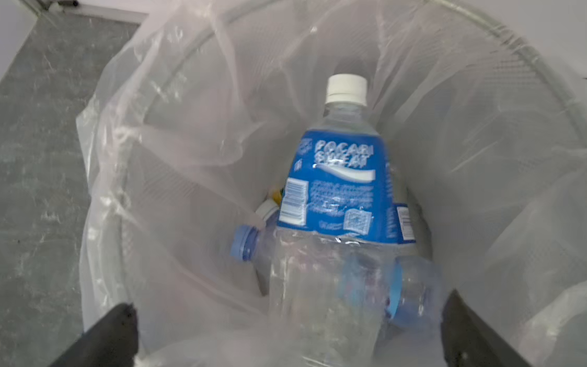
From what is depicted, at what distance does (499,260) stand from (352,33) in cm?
17.4

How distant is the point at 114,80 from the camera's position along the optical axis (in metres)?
0.209

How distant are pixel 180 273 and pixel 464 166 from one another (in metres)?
0.229

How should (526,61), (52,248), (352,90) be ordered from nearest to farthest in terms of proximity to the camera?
1. (526,61)
2. (352,90)
3. (52,248)

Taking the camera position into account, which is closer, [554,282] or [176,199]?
[554,282]

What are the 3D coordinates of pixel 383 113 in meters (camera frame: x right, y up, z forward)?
(0.083, 0.061, 0.318)

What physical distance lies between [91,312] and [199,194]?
0.107 metres

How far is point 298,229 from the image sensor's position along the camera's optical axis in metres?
0.240

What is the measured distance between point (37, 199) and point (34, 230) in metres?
0.042

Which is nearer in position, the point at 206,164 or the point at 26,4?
the point at 206,164

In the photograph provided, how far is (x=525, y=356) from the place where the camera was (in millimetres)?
181

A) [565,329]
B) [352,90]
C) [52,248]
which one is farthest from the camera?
[52,248]

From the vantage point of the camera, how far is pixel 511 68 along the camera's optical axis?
7.97 inches

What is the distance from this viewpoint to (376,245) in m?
0.237

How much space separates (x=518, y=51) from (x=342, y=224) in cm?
14.2

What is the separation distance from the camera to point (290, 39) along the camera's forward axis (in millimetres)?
241

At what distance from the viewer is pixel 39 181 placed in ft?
1.751

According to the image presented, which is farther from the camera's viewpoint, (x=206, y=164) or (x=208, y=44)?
(x=206, y=164)

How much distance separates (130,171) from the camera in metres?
0.204

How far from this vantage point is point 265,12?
0.725 ft

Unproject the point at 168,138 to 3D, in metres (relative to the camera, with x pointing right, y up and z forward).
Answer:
(-0.081, 0.028, 0.226)

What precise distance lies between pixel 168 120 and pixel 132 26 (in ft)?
1.562

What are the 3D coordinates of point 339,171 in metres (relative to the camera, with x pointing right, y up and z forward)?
(0.031, 0.009, 0.239)
